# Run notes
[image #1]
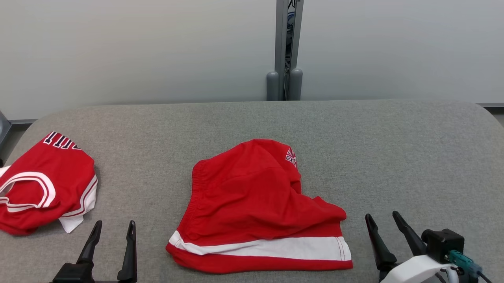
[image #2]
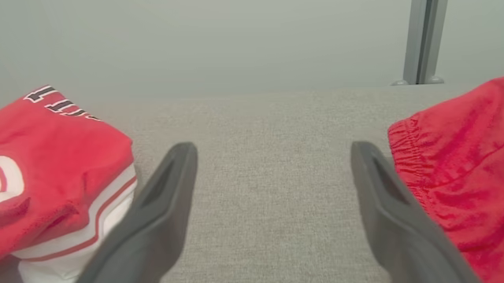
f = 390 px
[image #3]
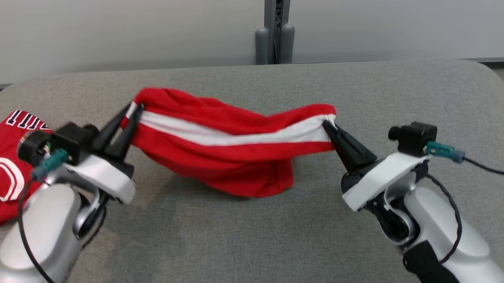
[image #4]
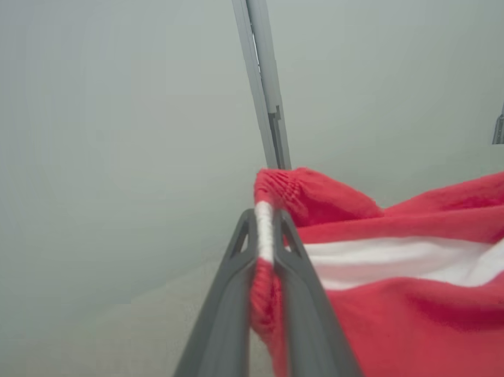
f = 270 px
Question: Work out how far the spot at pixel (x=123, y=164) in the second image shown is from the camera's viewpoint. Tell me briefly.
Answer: Roughly 287 millimeters from the viewpoint.

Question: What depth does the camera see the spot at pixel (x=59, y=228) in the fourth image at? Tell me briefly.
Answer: The depth is 556 millimeters.

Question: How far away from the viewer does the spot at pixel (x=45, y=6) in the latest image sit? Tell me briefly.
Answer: Around 428 millimeters.

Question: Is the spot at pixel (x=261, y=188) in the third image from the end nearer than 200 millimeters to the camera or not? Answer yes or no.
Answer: no

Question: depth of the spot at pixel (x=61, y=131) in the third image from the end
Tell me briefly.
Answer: Close to 313 millimeters.

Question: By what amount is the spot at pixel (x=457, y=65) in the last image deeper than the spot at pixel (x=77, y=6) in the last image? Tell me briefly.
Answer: Something like 365 millimeters.

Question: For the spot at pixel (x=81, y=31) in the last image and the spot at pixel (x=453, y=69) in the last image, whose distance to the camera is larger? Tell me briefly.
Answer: The spot at pixel (x=453, y=69) in the last image, I'd say.

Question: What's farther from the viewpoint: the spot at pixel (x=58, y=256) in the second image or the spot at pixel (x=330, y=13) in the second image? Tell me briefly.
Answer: The spot at pixel (x=330, y=13) in the second image is farther.

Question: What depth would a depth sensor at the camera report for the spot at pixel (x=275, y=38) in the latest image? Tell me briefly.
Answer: 587 millimeters, roughly.

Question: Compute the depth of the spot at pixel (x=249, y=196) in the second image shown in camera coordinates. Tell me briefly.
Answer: It's about 303 millimeters away.

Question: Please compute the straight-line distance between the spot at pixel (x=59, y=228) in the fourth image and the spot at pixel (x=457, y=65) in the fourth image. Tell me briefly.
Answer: Straight line: 1181 millimeters.

